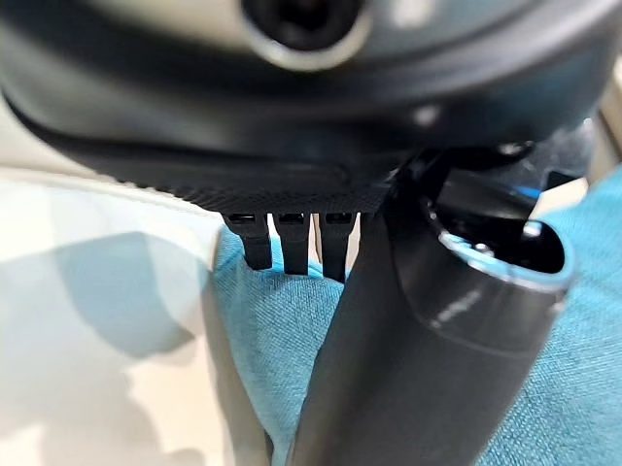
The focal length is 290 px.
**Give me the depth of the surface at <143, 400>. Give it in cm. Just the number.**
14.5

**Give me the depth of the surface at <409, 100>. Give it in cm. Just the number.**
4.7

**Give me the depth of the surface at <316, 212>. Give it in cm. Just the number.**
8.6

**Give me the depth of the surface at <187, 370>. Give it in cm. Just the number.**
16.6

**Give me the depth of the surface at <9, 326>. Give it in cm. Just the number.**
11.4

